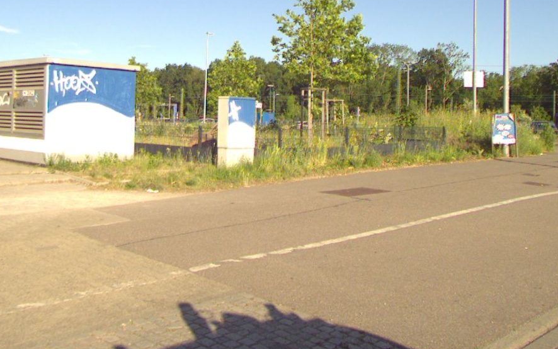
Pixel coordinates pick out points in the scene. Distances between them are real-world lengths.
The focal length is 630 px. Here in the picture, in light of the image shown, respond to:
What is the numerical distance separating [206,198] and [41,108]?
4.16 metres

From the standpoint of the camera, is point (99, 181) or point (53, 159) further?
point (53, 159)

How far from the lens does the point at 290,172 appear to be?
11853mm

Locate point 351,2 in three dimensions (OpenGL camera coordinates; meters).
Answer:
(2.12, 4.91, -18.54)

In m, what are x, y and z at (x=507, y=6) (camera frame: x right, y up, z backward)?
(6.63, 4.76, -18.90)

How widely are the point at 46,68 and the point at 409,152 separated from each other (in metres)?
9.06

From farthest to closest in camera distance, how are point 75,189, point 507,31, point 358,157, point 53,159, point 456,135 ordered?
point 456,135 → point 507,31 → point 358,157 → point 53,159 → point 75,189

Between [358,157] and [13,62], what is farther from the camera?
[358,157]

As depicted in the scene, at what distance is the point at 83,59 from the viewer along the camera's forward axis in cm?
1138

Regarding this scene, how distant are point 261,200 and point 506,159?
32.2 feet

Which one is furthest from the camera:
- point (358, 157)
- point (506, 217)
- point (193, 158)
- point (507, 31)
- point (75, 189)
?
point (507, 31)

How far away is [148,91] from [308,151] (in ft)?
103

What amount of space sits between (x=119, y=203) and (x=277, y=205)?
2168 mm

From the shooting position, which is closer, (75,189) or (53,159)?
(75,189)

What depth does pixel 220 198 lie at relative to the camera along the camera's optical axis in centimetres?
904

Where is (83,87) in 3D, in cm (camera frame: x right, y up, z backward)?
(-373, 158, -1150)

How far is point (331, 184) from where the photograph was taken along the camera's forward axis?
10822mm

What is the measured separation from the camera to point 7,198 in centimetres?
842

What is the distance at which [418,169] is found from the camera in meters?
13.6

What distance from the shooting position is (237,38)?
36.2 meters

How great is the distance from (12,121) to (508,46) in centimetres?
1413

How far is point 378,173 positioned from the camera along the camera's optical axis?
12512 mm

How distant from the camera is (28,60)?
11244mm
